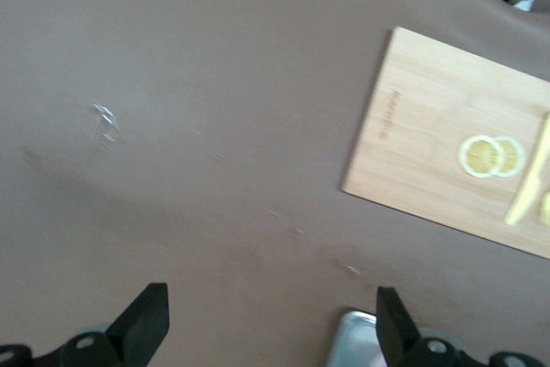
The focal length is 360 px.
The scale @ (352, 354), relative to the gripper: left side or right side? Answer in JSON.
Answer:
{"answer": "right"}
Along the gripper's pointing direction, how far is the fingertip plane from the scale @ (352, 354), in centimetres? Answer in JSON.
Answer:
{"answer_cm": 27.2}
